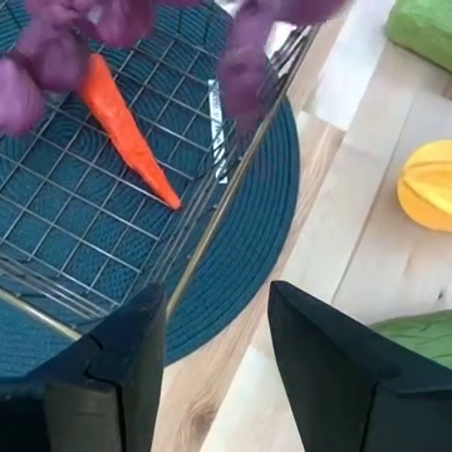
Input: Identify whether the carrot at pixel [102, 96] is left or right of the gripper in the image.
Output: left
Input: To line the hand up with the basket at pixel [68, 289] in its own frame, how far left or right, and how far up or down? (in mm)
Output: left 93 mm / down 89 mm
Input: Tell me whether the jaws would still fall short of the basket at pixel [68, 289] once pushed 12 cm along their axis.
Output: yes
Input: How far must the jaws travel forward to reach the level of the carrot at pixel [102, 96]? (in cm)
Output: 23.0 cm
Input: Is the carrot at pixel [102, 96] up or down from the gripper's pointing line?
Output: up
